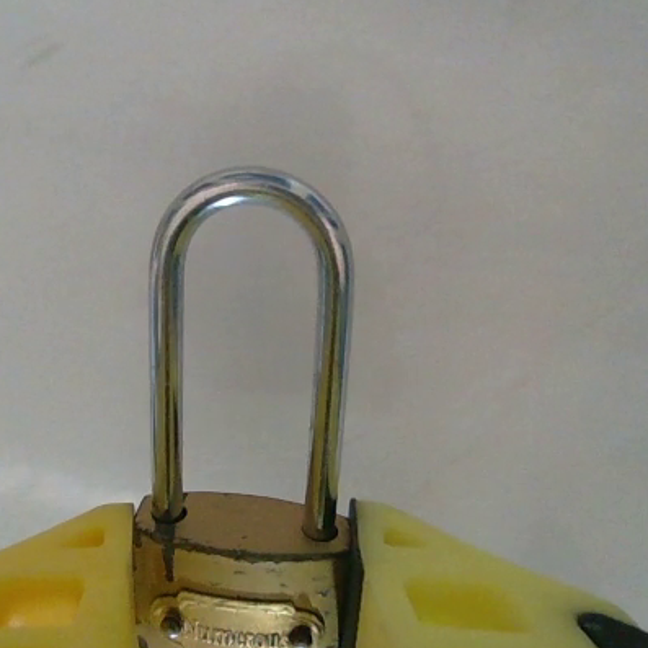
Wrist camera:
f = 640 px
With depth held fixed, what translation aligns the gripper with the bent silver shackle (centimeters)? Roughly is fine. Use signs: + is left and down.
Answer: [0, -5]
How far away from the fingertips is the brass padlock @ column 237, row 573 (centimeters)? Roughly is fine.
Answer: 2
